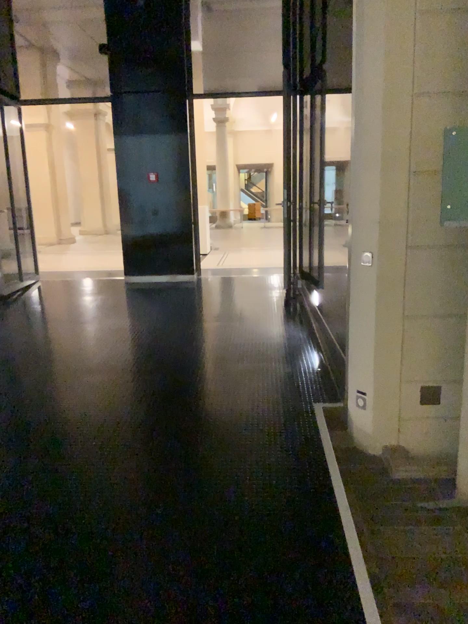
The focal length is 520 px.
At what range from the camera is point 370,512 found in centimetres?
259

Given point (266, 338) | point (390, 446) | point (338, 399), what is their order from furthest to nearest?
1. point (266, 338)
2. point (338, 399)
3. point (390, 446)

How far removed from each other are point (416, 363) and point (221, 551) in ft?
5.25

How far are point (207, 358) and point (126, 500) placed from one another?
1.91m

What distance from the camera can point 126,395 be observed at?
372cm

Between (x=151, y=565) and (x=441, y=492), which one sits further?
(x=441, y=492)

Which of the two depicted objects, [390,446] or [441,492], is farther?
[390,446]

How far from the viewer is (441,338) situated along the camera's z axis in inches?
120

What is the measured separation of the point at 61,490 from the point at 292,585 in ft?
4.18

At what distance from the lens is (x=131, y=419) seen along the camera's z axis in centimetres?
337

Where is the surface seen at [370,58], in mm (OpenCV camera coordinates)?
(730, -1355, 2807)

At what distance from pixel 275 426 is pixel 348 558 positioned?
46.2 inches

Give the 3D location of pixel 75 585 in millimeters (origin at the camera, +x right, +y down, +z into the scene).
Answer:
(-623, 1074, 2037)

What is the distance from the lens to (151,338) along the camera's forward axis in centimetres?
489

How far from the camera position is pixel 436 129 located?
2.80m

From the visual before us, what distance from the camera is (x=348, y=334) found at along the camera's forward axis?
332cm

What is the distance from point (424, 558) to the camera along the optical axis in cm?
225

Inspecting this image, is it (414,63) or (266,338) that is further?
(266,338)

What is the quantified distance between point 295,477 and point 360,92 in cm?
211

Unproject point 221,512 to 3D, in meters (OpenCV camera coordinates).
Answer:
(-0.06, 0.95, 2.44)

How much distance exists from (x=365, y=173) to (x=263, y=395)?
165 centimetres

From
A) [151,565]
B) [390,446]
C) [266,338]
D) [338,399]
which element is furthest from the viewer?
[266,338]

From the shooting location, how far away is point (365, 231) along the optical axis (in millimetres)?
3029
